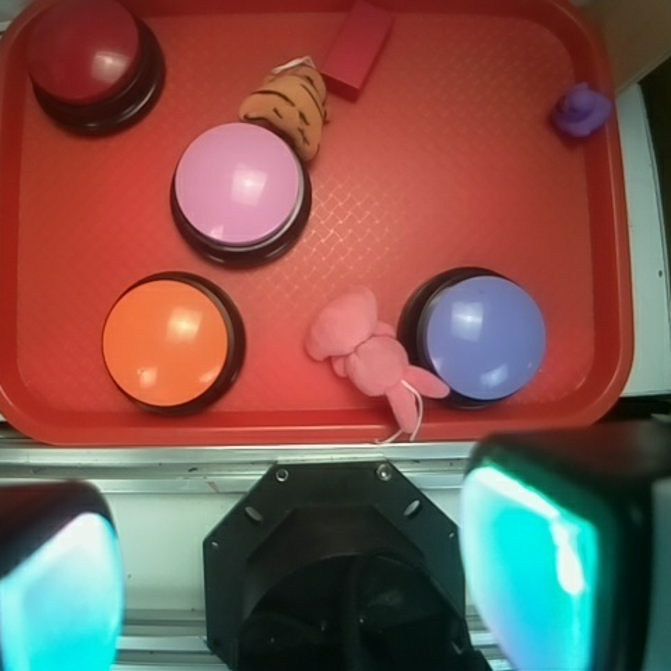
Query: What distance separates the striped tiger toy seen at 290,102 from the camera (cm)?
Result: 26.9
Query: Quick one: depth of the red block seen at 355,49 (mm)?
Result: 292
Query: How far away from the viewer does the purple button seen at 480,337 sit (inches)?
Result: 10.3
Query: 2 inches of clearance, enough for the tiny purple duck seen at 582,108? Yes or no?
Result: yes
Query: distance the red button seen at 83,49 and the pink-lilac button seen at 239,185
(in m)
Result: 0.129
